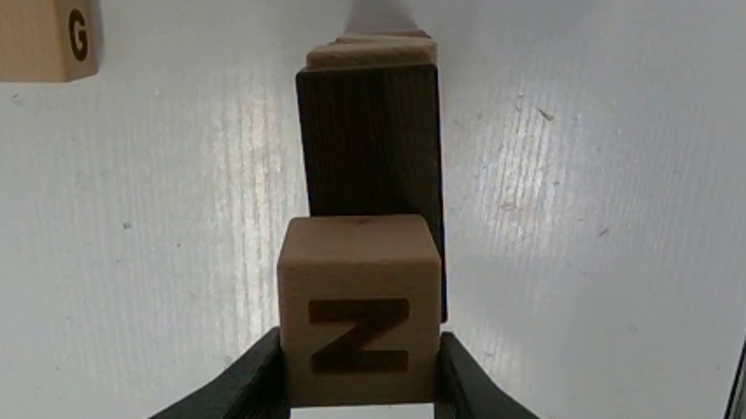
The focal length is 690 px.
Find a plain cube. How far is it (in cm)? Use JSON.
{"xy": [35, 37], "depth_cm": 23.3}
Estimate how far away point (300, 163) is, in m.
0.281
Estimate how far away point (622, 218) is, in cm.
29.4
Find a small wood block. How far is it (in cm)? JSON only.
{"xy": [359, 277], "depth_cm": 12.4}
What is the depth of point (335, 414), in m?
0.323
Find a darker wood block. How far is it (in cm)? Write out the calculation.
Location: (366, 120)
Edge pixels: (309, 197), (441, 192)
Apparent size = sqrt((441 - 309)^2 + (197 - 192)^2) = 132 px
Actual size ≈ 2.9 cm
Distance = focal length * actual size / apparent size = 690 * 2.9 / 132 = 15.2 cm
